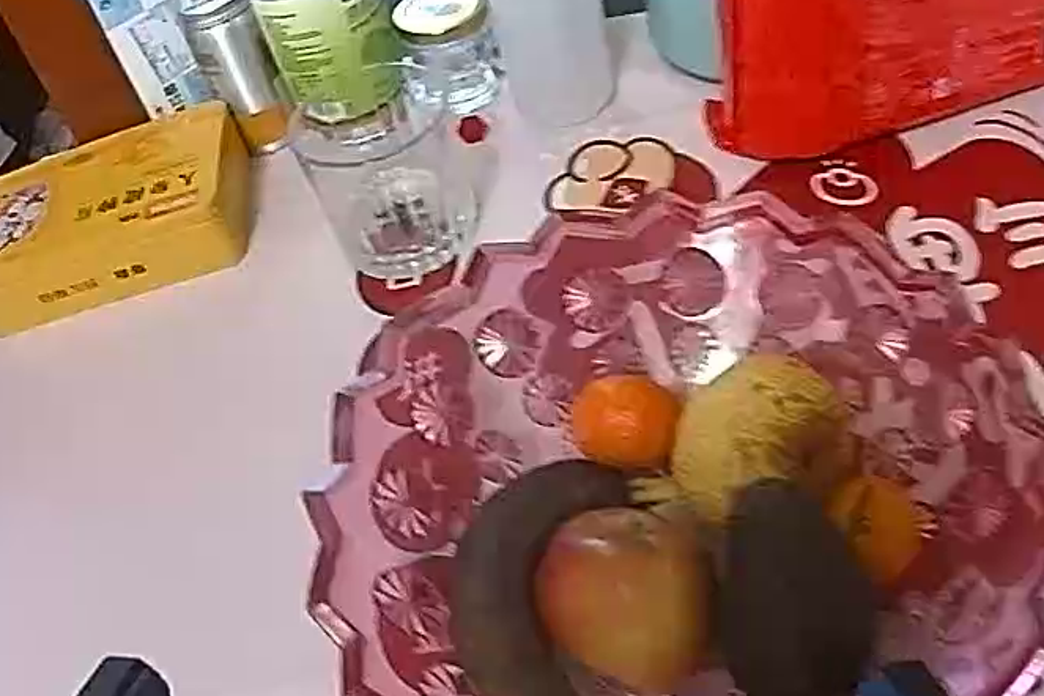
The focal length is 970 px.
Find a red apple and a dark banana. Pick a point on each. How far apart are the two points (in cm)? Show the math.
Red apple: at (622, 608), depth: about 31.5 cm
Dark banana: at (493, 608), depth: about 33.2 cm
Difference in the image plane: about 4.3 cm
Depth difference = 33.2 - 31.5 = 1.7 cm
Distance = sqrt(difference in the image plane^2 + depth difference^2) = sqrt(4.3^2 + 1.7^2) = 4.6 cm
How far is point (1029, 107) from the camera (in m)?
0.500
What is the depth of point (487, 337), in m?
0.410
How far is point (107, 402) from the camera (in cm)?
50.0
